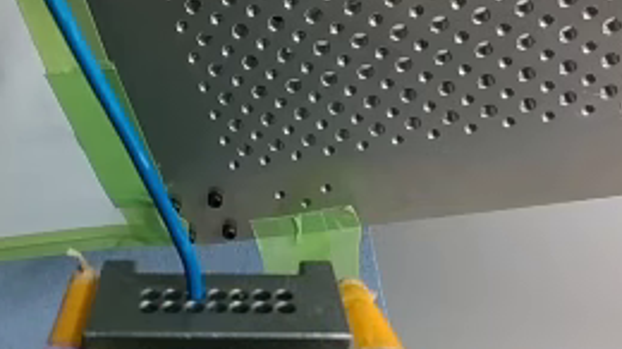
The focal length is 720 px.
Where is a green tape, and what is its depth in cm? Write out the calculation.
Position in the image: (316, 235)
Edge pixels: (257, 241), (360, 241)
Size in pixels = 360 - 257 = 103 px
Physical size: about 7.0 cm
Distance = focal length * physical size / size in pixels = 720 * 7.0 / 103 = 48.9 cm
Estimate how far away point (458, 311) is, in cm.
68.8
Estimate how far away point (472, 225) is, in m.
0.660
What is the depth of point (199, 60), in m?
0.405
